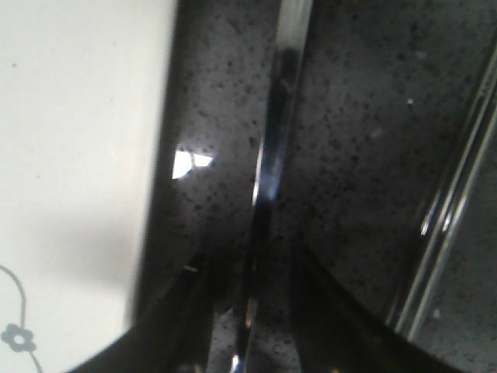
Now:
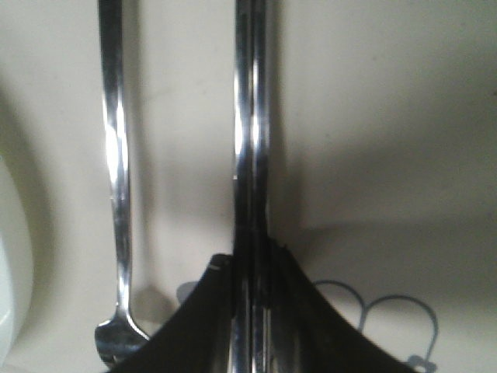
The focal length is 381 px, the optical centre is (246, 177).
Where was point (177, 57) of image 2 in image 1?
out of view
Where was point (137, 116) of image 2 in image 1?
out of view
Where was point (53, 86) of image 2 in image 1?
out of view
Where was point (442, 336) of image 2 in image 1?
[28, 303]
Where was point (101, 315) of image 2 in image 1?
out of view
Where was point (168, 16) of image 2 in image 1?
out of view
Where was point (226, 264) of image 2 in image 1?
on the gripper
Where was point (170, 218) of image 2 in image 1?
out of view
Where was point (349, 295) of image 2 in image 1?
out of view
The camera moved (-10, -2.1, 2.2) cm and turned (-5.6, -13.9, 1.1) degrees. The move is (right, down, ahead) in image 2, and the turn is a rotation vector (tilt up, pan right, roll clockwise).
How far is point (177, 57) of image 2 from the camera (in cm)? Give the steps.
In image 1: out of view, so can't triangulate
Estimated depth ≈ 11.4 cm
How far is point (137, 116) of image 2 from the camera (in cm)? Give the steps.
In image 1: out of view, so can't triangulate
Estimated depth ≈ 12.3 cm
